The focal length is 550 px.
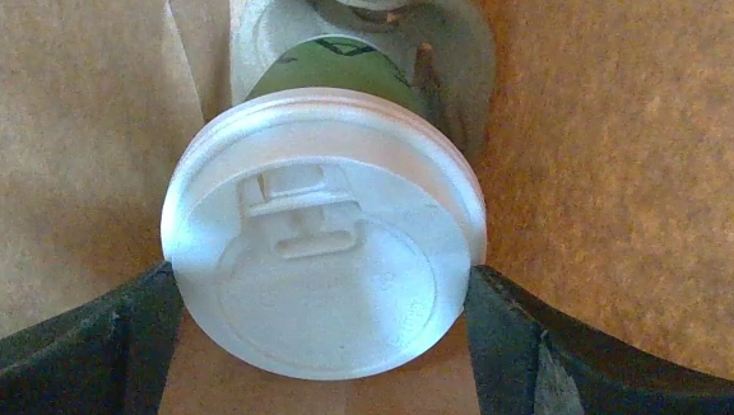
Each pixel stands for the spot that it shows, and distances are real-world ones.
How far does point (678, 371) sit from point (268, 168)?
8.6 centimetres

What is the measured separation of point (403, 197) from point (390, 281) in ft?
0.079

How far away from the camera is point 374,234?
0.433 ft

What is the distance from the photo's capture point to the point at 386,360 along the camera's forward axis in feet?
0.499

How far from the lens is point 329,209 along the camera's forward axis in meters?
0.129

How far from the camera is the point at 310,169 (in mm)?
125

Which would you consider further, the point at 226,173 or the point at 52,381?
the point at 226,173

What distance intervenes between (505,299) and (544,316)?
0.042ft

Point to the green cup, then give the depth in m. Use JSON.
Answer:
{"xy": [324, 269], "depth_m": 0.137}

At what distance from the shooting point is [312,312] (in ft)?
0.472

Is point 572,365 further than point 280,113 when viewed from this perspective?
No

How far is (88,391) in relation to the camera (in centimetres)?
9.2

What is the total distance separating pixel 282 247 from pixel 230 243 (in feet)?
0.041

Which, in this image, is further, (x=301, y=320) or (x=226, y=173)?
(x=301, y=320)

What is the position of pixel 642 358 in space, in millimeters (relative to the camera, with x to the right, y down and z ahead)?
(42, 23, 84)

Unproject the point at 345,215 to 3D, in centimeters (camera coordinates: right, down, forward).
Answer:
(-0.5, 0.2, 13.0)

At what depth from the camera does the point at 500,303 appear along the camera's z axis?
118 mm

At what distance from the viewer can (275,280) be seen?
13.8 cm
